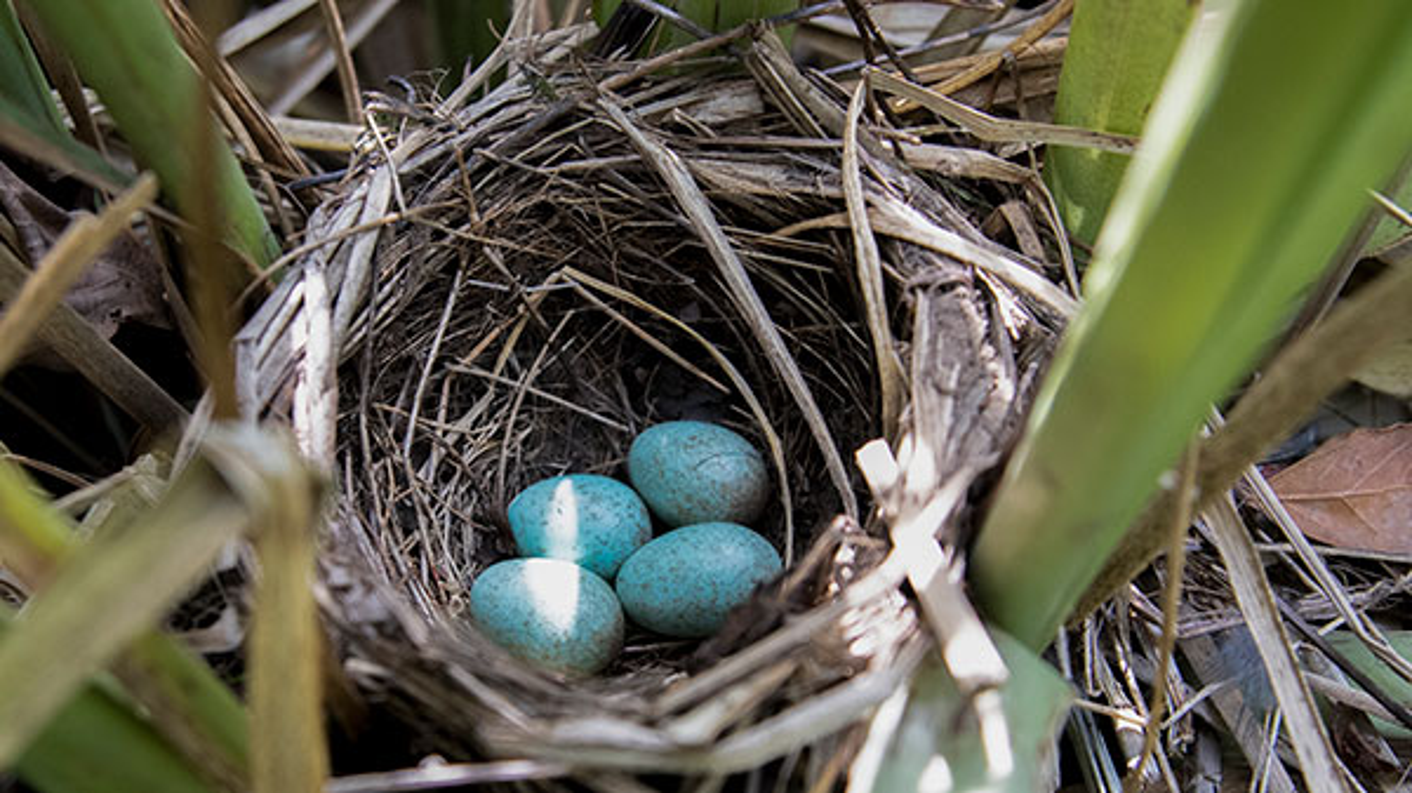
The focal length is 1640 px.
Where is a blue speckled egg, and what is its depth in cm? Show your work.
Location: (695, 577)
Opposite edges: (624, 603), (773, 547)
Apparent size = sqrt((773 - 624)^2 + (603 - 547)^2) = 159 px
Real size ≈ 2.8 cm
Depth = focal length * real size / apparent size = 1640 * 2.8 / 159 = 28.9 cm
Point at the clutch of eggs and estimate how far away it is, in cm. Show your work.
Location: (627, 551)
Opposite edges: (485, 631), (766, 476)
Apparent size = sqrt((766 - 485)^2 + (631 - 476)^2) = 321 px
Real size ≈ 5.7 cm
Depth = focal length * real size / apparent size = 1640 * 5.7 / 321 = 29.1 cm
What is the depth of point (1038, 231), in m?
0.281
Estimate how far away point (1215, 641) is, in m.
0.267
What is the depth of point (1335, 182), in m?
0.183
